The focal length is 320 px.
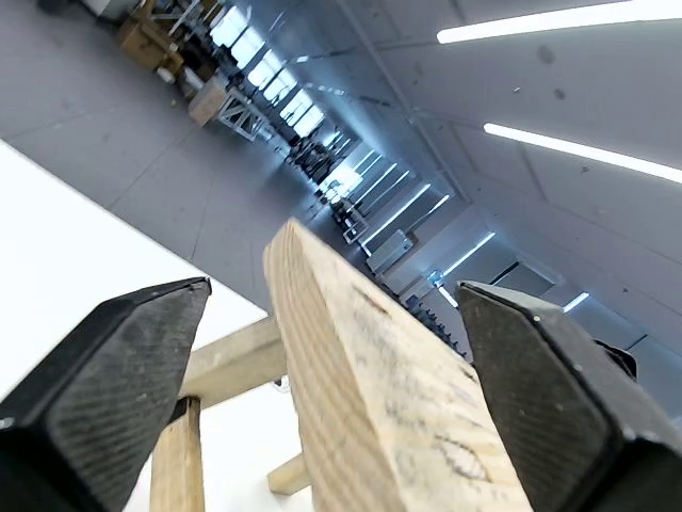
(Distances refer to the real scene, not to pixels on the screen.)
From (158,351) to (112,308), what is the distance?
14mm

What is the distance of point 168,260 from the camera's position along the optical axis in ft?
1.507

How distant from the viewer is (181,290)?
0.277 ft

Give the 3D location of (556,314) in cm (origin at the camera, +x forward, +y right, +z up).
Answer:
(6.7, 4.5, -0.9)

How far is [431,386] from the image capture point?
121mm

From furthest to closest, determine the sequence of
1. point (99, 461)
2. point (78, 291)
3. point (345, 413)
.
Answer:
point (78, 291) > point (345, 413) > point (99, 461)

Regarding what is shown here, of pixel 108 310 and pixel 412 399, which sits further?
pixel 412 399

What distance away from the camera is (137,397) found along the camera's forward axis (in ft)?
0.217

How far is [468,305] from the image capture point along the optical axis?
0.095m

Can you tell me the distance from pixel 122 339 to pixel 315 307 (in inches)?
2.10

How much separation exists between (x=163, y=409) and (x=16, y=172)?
1.460 feet

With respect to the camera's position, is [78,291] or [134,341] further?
[78,291]

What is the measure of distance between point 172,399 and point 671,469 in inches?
3.75

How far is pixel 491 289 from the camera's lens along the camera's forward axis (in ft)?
0.279

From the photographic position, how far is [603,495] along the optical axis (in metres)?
0.049

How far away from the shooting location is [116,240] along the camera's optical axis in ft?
1.334

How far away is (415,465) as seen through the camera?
2.88 inches

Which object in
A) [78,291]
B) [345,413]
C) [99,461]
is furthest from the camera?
[78,291]

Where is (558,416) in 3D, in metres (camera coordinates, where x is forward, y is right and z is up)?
(0.057, 0.038, -0.025)

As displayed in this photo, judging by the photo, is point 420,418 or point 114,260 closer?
point 420,418

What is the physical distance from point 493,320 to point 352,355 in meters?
0.037

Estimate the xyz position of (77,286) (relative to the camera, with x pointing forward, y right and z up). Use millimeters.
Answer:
(320, -261, -13)

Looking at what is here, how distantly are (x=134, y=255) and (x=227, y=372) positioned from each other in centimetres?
34.2
